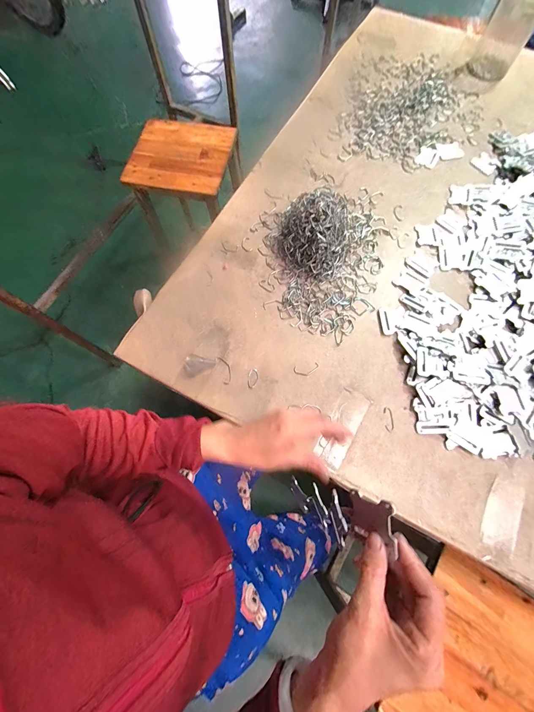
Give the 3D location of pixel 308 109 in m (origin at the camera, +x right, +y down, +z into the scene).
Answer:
(0.099, -0.586, 0.675)

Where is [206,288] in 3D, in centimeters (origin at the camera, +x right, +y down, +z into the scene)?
(-11.2, -12.4, 52.3)

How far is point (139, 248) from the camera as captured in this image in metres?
1.55

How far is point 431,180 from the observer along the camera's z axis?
1.998 feet

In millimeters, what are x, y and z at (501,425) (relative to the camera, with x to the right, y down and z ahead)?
(352, 104, 426)

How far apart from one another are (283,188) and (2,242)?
1.79 meters

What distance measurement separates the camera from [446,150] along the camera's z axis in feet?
2.08

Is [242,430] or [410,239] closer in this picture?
[242,430]

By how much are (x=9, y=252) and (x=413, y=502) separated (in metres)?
2.12

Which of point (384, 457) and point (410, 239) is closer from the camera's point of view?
point (384, 457)

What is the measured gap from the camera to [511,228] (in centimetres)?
53.9

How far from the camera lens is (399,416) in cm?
44.8

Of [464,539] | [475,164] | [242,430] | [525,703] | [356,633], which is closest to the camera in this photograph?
[356,633]

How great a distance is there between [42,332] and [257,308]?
51.88 inches

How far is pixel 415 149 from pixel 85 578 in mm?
885

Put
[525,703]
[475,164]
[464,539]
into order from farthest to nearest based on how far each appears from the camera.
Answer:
[475,164] → [525,703] → [464,539]

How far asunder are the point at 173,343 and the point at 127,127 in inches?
87.19

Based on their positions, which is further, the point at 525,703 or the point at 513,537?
the point at 525,703

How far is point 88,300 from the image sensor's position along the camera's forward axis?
140.2 centimetres

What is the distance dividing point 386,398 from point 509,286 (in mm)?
308

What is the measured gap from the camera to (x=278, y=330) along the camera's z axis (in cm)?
49.8

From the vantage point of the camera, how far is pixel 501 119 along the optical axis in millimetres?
664

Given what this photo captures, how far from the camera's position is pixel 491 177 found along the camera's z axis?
0.61m
